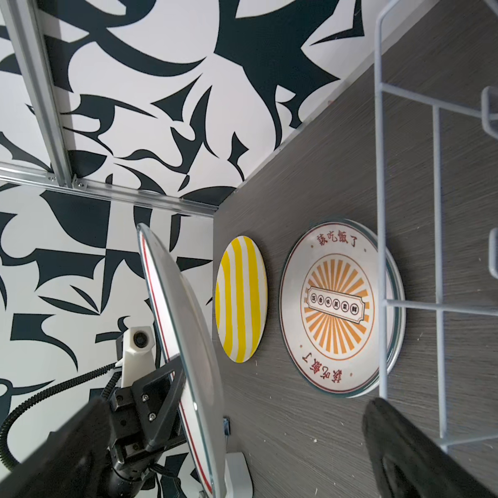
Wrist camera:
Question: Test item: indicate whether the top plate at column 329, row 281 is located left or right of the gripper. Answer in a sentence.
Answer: The top plate at column 329, row 281 is positioned to the gripper's right.

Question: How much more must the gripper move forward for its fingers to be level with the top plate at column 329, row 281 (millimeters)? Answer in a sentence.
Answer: Counting only the direction the gripper points, the top plate at column 329, row 281 is ahead of the jaw tips by 262 mm.

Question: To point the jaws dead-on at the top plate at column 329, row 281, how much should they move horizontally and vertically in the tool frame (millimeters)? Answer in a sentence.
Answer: The sideways and vertical offset from the gripper's axis to the top plate at column 329, row 281 is 112 mm right and 115 mm down.

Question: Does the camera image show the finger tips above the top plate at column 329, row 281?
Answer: No.

